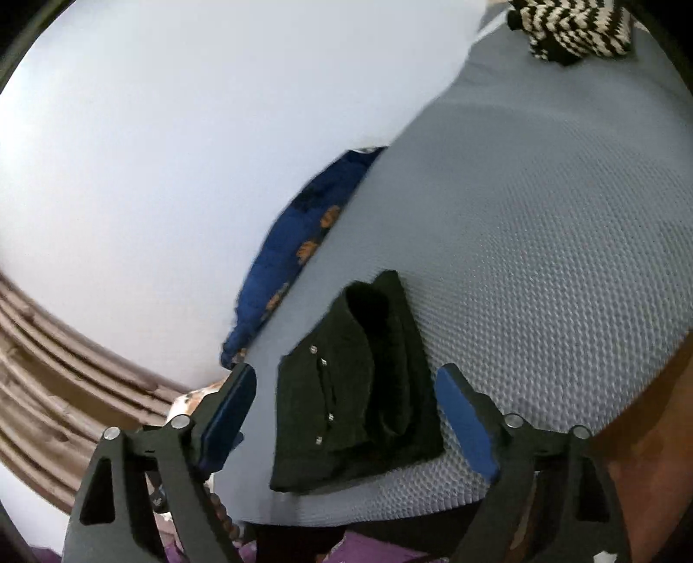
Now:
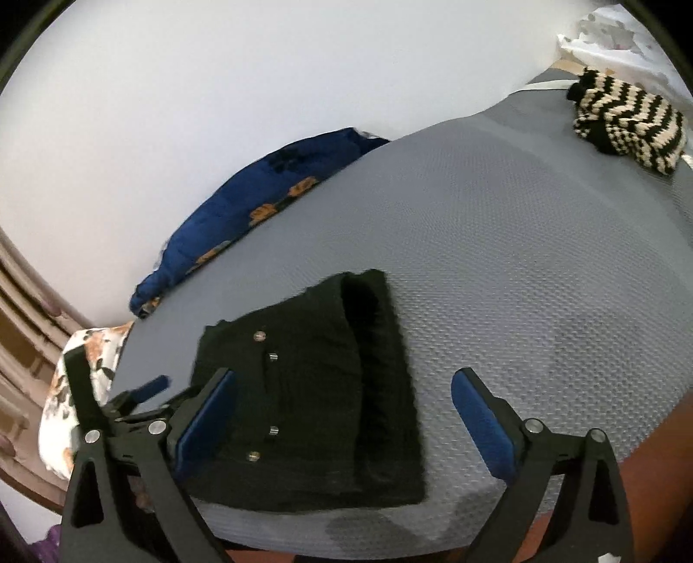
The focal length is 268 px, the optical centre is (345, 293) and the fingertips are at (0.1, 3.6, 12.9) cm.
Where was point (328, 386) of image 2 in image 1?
[355, 372]
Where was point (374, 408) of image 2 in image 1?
[391, 379]
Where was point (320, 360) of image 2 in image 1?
[348, 354]
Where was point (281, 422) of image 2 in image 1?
[333, 409]
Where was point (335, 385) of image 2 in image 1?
[359, 370]
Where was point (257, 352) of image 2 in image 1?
[313, 362]
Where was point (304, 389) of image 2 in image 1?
[343, 379]
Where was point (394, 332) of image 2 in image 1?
[404, 317]
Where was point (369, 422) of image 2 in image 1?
[388, 391]
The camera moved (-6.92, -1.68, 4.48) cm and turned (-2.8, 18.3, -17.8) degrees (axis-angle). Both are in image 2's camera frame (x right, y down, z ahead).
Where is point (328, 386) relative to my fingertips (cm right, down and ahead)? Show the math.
Match in image 1: (355, 372)
Lens distortion: small
With the camera's turn undone = (355, 372) rotated by (2.8, -18.3, 17.8) degrees = (245, 348)
Disparity in x = 245 - 328 = -83 px
Pixels from centre = 245 - 345 = -100 px
Depth = (focal length · move right - pixels from centre · move ahead) / disparity = (268 · (-6.92) - (-100) · 4.48) / (-83) = (-1854.56 - (-448)) / (-83) = -1406.56 / (-83) = 16.9 cm
Right of the camera ≈ -1.1 cm
Down from the camera ≈ 6.1 cm
Offset = (right, down, depth) - fingertips = (-1.1, 6.1, 16.9) - (0.1, 3.6, 12.9) = (-1.2, 2.5, 4.0) cm
Between the fingers? no
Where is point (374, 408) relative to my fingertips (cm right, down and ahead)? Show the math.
Match in image 1: (391, 379)
Lens distortion: small
With the camera's turn undone = (391, 379) rotated by (2.8, -18.3, 17.8) degrees = (279, 362)
Disparity in x = 279 - 374 = -95 px
Pixels from centre = 279 - 345 = -66 px
Depth = (focal length · move right - pixels from centre · move ahead) / disparity = (268 · (-6.92) - (-66) · 4.48) / (-95) = (-1854.56 - (-295.68)) / (-95) = -1558.88 / (-95) = 16.4 cm
Right of the camera ≈ 1.9 cm
Down from the camera ≈ 7.5 cm
Offset = (right, down, depth) - fingertips = (1.9, 7.5, 16.4) - (0.1, 3.6, 12.9) = (1.8, 3.9, 3.5) cm
Between the fingers? no
